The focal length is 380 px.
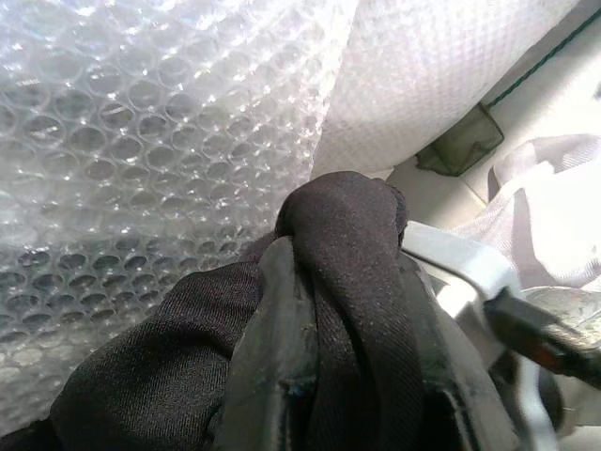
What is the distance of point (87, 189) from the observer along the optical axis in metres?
0.100

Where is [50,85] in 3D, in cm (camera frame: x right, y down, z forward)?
(-5.4, -2.9, 8.0)

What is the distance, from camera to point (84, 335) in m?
0.134

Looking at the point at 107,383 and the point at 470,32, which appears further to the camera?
the point at 470,32

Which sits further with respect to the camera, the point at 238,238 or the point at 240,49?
the point at 238,238

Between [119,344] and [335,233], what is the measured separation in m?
0.060

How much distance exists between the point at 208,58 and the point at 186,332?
68 millimetres

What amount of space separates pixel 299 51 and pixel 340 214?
0.193 feet

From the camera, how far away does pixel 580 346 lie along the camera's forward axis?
0.093 metres

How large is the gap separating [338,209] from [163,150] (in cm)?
5.4

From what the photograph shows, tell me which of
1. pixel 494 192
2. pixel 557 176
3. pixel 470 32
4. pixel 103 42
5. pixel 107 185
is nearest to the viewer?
pixel 103 42

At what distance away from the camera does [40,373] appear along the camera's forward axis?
0.442 feet

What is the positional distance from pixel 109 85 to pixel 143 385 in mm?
70

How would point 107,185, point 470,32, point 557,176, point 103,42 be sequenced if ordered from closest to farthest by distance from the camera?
point 103,42
point 107,185
point 470,32
point 557,176

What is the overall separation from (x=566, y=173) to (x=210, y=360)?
40.2 centimetres

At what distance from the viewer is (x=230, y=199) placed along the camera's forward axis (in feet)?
0.438

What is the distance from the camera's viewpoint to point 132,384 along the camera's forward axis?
8.8 centimetres

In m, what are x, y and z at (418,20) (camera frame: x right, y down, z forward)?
(0.057, -0.102, 0.190)

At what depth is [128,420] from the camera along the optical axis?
0.086 meters

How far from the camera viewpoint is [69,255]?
0.361 ft

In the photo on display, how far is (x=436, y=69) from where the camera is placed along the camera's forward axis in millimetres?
233

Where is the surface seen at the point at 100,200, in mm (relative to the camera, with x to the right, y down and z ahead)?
(-56, -6, 105)

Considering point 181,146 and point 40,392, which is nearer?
point 181,146
